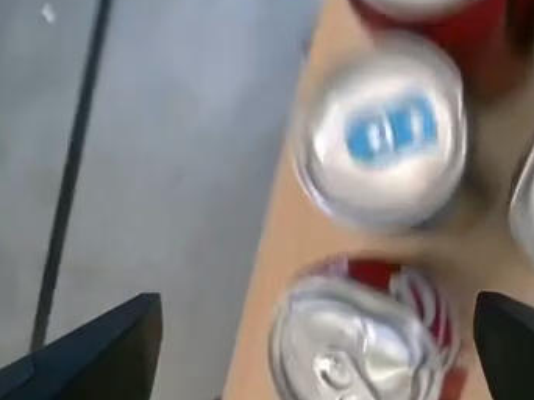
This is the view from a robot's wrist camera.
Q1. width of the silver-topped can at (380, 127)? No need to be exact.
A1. Just about 46mm.

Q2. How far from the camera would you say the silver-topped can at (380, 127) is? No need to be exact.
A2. Around 134mm.

